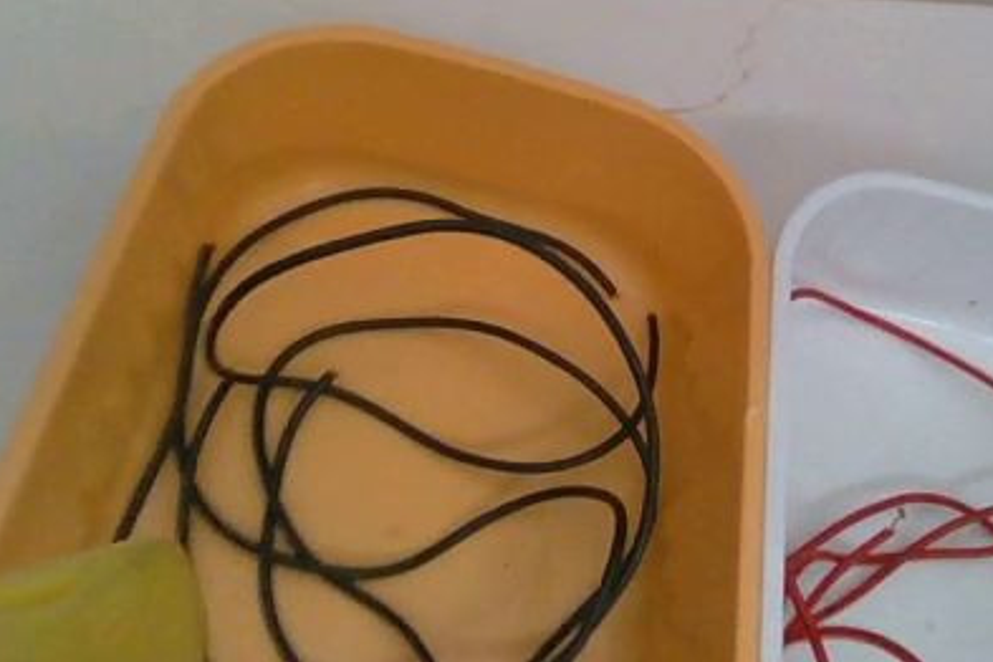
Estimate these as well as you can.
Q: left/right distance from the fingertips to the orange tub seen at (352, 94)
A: Left 8.8 centimetres
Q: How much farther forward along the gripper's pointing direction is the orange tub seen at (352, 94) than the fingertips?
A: 20.6 centimetres
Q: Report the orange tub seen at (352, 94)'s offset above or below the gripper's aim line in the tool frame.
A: Down 2.1 centimetres
